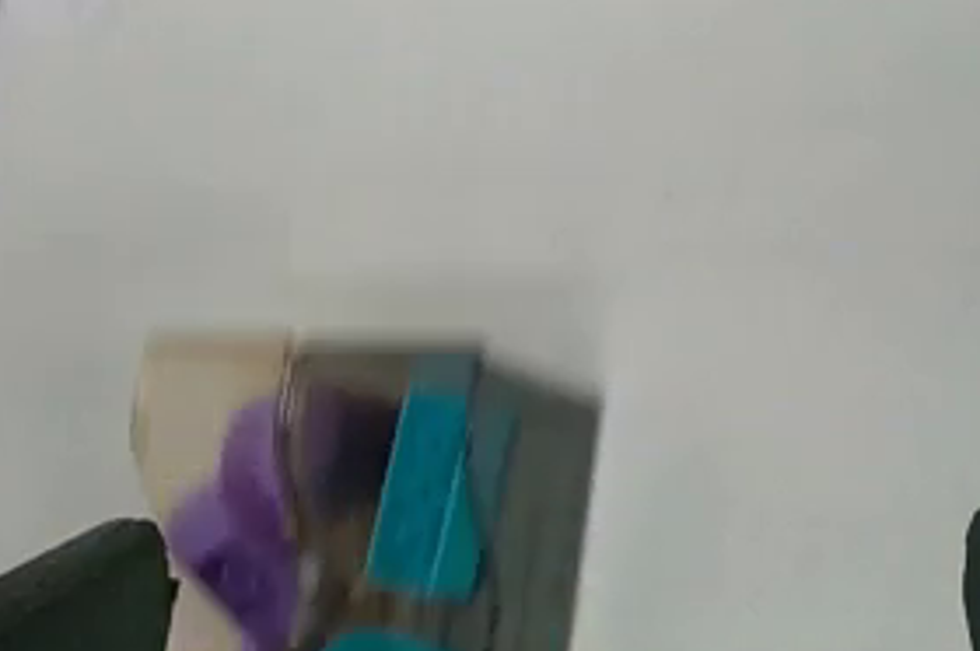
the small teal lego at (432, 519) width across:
35 mm.
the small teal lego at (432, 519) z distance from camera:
428 mm.
